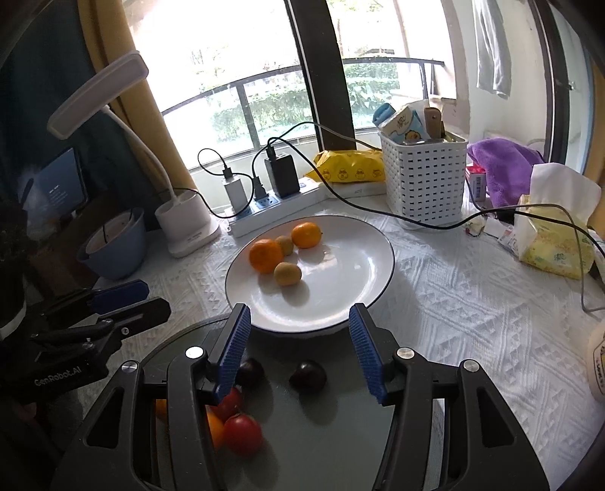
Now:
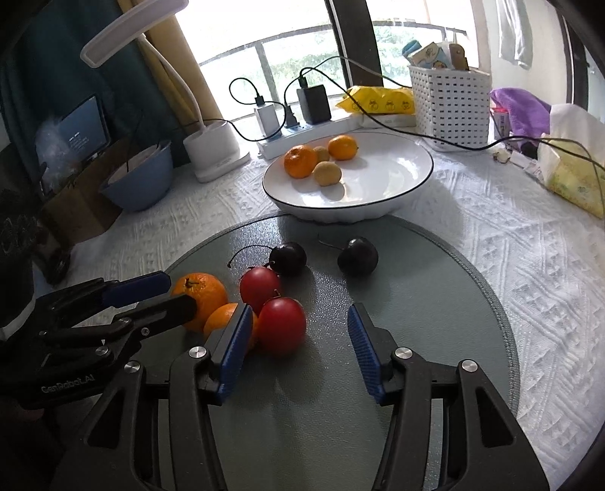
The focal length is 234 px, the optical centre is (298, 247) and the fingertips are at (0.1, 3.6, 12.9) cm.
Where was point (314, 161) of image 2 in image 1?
[277, 255]
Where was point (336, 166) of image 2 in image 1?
[295, 267]
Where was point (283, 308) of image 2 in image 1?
[241, 424]
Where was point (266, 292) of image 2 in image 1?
[229, 407]
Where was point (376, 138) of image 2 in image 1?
[341, 223]
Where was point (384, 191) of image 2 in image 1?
[344, 294]
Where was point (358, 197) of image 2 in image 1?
[317, 301]
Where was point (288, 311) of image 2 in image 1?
[246, 426]
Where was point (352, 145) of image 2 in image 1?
[315, 233]
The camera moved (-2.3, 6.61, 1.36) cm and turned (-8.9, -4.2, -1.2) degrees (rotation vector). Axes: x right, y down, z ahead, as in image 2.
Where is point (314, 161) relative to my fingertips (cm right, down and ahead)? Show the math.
Match in image 1: (277, 255)
Lens distortion: too large to triangulate
Depth ≈ 25.0 cm
Right of the camera ≈ 1.7 cm
Down from the camera ≈ -9.6 cm
From the fingertips = (right, down, depth) - fingertips = (1.7, -9.6, 25.0) - (0.1, 3.6, 12.9) = (1.6, -13.2, 12.1) cm
Between the fingers? no
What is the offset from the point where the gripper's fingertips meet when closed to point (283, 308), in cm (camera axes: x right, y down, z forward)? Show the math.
Match in image 1: (241, 424)
Lens distortion: too large to triangulate
Depth ≈ 12.6 cm
Right of the camera = (x - centre x) * depth / focal length = (283 - 298) * 12.6 / 234 = -0.8 cm
Down from the camera = (y - centre y) * depth / focal length = (308 - 247) * 12.6 / 234 = 3.3 cm
From the fingertips = (right, down, depth) - fingertips = (-0.8, 3.3, 12.6) - (0.1, 3.6, 12.9) = (-0.9, -0.3, -0.3) cm
Between the fingers? yes
